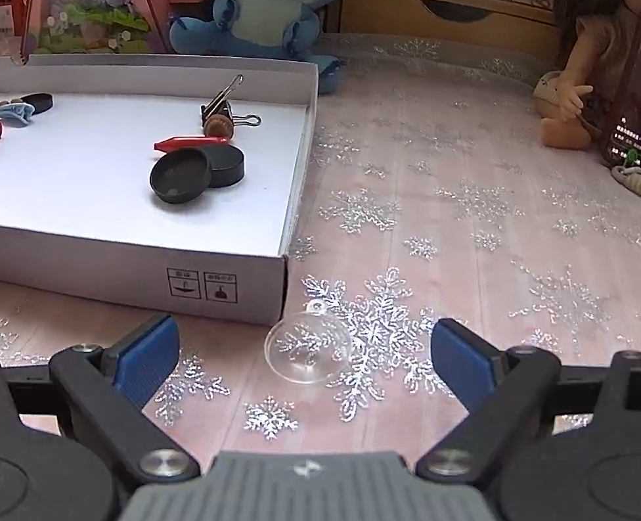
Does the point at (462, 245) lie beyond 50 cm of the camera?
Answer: no
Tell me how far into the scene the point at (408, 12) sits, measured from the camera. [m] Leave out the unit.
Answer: 0.435
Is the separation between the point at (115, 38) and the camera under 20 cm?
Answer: no
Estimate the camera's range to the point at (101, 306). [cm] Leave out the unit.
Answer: 18.5
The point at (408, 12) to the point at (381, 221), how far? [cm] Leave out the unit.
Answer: 29.7
